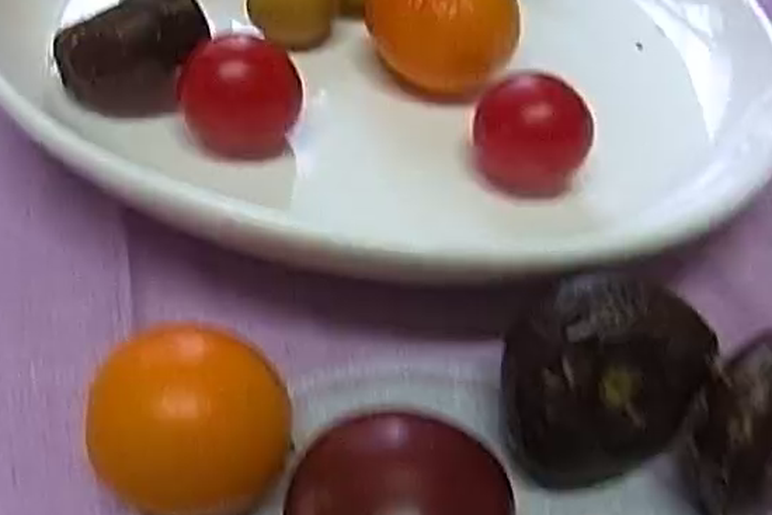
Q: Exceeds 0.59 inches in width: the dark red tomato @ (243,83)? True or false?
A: True
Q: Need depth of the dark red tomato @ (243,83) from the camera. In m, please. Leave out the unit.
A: 0.204
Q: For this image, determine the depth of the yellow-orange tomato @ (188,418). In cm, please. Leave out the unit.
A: 14.9
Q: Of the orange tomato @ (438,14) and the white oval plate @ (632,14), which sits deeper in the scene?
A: white oval plate
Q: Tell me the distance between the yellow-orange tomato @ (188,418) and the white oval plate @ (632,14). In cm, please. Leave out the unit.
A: 23.5
